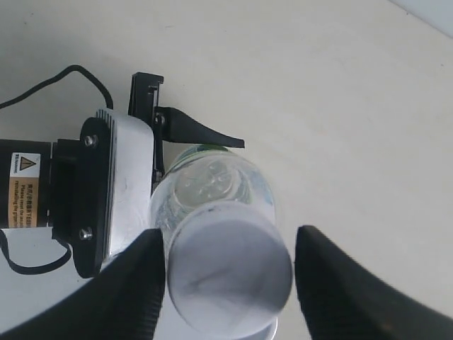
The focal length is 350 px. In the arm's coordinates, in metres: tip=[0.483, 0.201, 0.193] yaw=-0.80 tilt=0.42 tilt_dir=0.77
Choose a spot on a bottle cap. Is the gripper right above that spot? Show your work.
Bottle cap: at (230, 273)
Where the gripper would land: (230, 254)
Gap right in the image ≈ 0.000 m
Gap up in the image ≈ -0.001 m
Image right, in the arm's axes = (cos(yaw), sin(yaw)) = (cos(-0.80), sin(-0.80)) = (0.697, -0.717)
Image up, in the arm's axes = (-sin(yaw), cos(yaw)) = (0.717, 0.697)
Move = gap right × image right + gap up × image up = 0.000 × (0.697, -0.717) + (-0.001) × (0.717, 0.697) = (-0.001, -0.001) m
Goal = tip + move = (0.483, 0.201) + (-0.001, -0.001) = (0.482, 0.200) m
Length of the move = √((-0.001)² + (-0.001)²) = 0.001 m
Lined up (within 0.02 m)? 0.001 < 0.02, so yes
